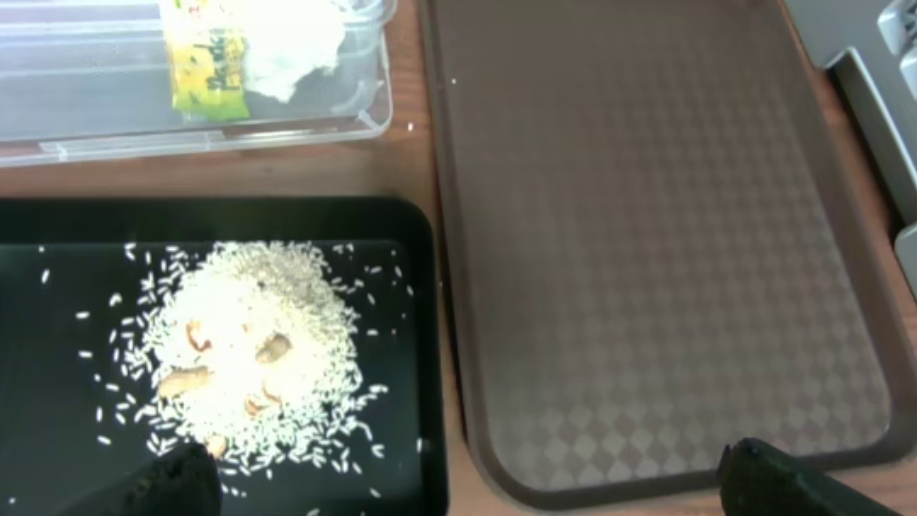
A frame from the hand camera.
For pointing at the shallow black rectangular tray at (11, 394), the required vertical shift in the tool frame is down.
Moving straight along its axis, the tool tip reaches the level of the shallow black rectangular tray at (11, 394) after 6 inches.
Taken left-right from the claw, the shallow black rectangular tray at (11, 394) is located 9 inches left.
